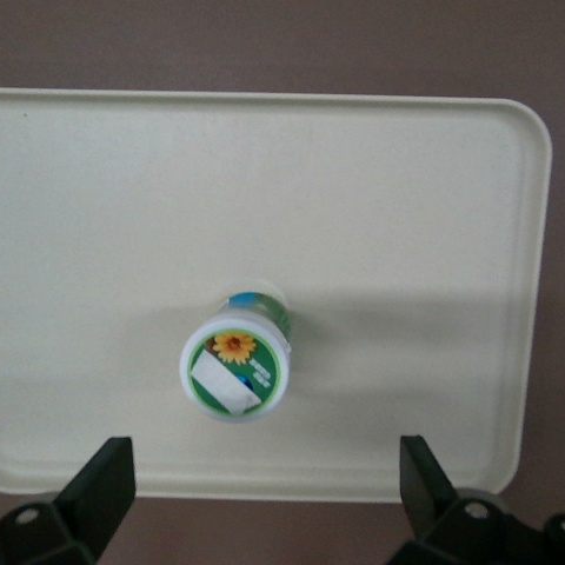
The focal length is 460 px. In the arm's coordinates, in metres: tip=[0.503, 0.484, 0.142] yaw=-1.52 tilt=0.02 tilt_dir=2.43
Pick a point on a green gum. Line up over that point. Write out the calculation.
Green gum: at (236, 366)
Going straight down, the gripper lands at: (279, 373)
Error right in the picture ≈ -0.021 m
Error up in the picture ≈ 0.004 m
Picture right, in the arm's axes = (cos(yaw), sin(yaw)) = (cos(-1.52), sin(-1.52)) = (0.051, -0.999)
Picture up, in the arm's axes = (-sin(yaw), cos(yaw)) = (0.999, 0.051)
Move = error right × picture right + error up × picture up = -0.021 × (0.051, -0.999) + 0.004 × (0.999, 0.051) = (0.003, 0.021) m
Goal = tip + move = (0.503, 0.484) + (0.003, 0.021) = (0.506, 0.505) m
Length of the move = √(0.003² + 0.021²) = 0.021 m
Lined up already (within 0.02 m)? 0.021 ≥ 0.02, so no
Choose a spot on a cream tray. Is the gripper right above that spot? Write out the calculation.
Cream tray: at (70, 212)
Going straight down, the gripper lands at: (279, 373)
Error right in the picture ≈ -0.139 m
Error up in the picture ≈ 0.083 m
Picture right, in the arm's axes = (cos(yaw), sin(yaw)) = (cos(-1.52), sin(-1.52)) = (0.051, -0.999)
Picture up, in the arm's axes = (-sin(yaw), cos(yaw)) = (0.999, 0.051)
Move = error right × picture right + error up × picture up = -0.139 × (0.051, -0.999) + 0.083 × (0.999, 0.051) = (0.076, 0.143) m
Goal = tip + move = (0.503, 0.484) + (0.076, 0.143) = (0.579, 0.627) m
Length of the move = √(0.076² + 0.143²) = 0.162 m
Lined up (within 0.02 m)? 0.162 ≥ 0.02, so no
